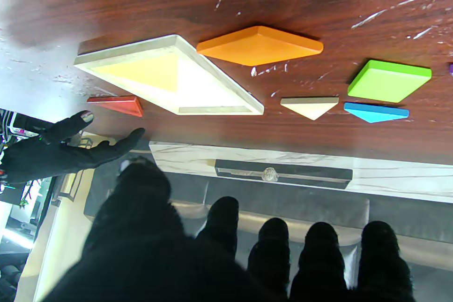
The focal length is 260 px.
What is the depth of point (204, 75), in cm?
24.3
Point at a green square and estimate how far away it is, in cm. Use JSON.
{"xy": [388, 80], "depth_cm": 20.4}
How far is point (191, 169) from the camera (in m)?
0.755
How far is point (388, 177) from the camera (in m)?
0.542
